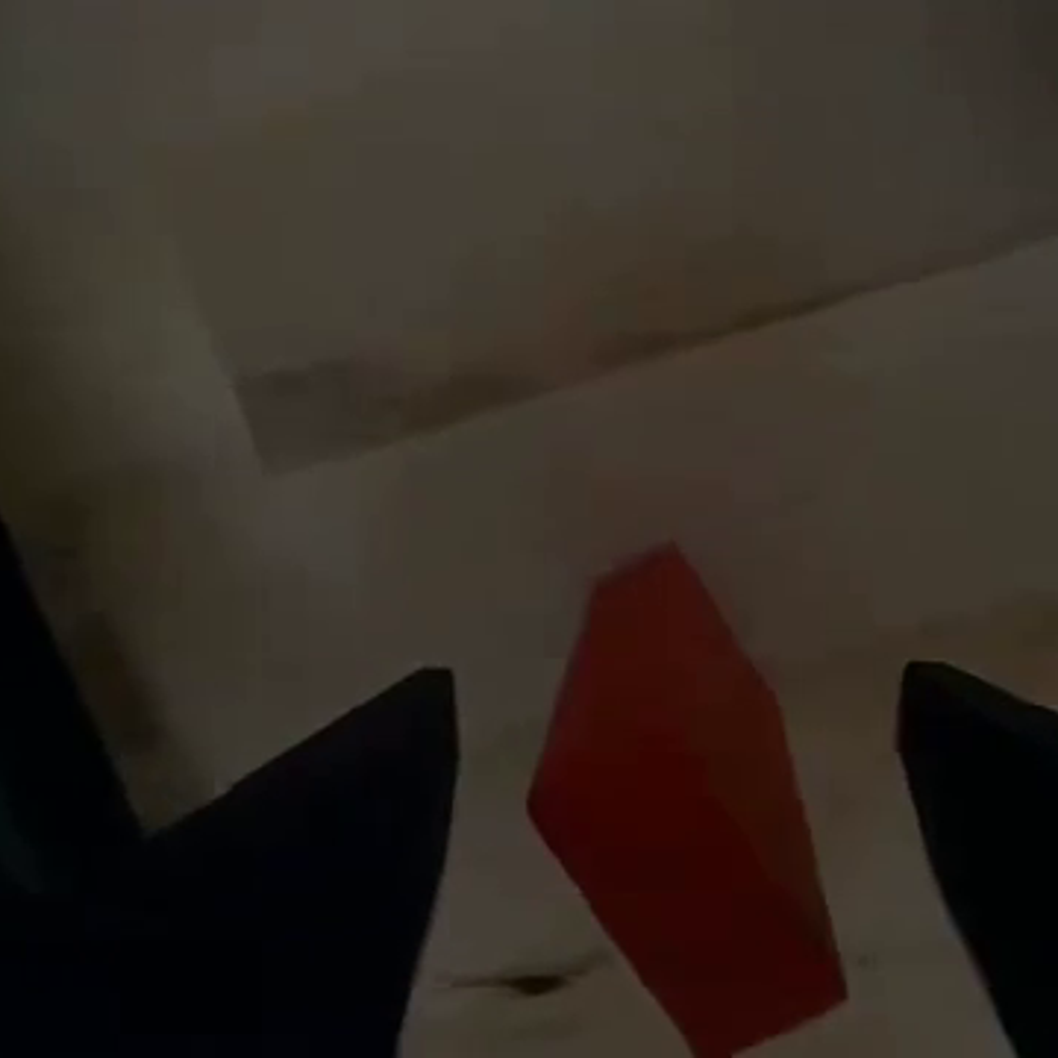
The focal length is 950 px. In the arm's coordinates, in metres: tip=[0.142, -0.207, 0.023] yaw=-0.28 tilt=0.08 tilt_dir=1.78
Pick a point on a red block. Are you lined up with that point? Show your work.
Red block: at (677, 794)
Going straight down, the gripper lands at: (685, 704)
Offset right in the picture ≈ -0.002 m
Offset up in the picture ≈ 0.004 m
Picture right, in the arm's axes = (cos(yaw), sin(yaw)) = (cos(-0.28), sin(-0.28)) = (0.961, -0.276)
Picture up, in the arm's axes = (-sin(yaw), cos(yaw)) = (0.276, 0.961)
Move = offset right × picture right + offset up × picture up = -0.002 × (0.961, -0.276) + 0.004 × (0.276, 0.961) = (-0.001, 0.004) m
New position = tip + move = (0.142, -0.207) + (-0.001, 0.004) = (0.141, -0.203) m
Distance to move = √((-0.001)² + 0.004²) = 0.004 m
Lined up (within 0.02 m)? 0.004 < 0.02, so yes
